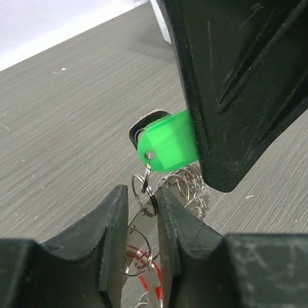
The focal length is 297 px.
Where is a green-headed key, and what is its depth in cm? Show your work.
Location: (168, 143)
Endpoints: (158, 119), (176, 170)
Apparent size = sqrt((176 - 158)**2 + (170 - 119)**2) = 54 px
Actual size ~ 2.3 cm
Distance from the camera = focal length * actual size / apparent size = 297 * 2.3 / 54 = 12.6 cm
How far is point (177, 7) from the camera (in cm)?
8.6
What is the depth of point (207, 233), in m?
0.085
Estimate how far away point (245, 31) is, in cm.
9.3
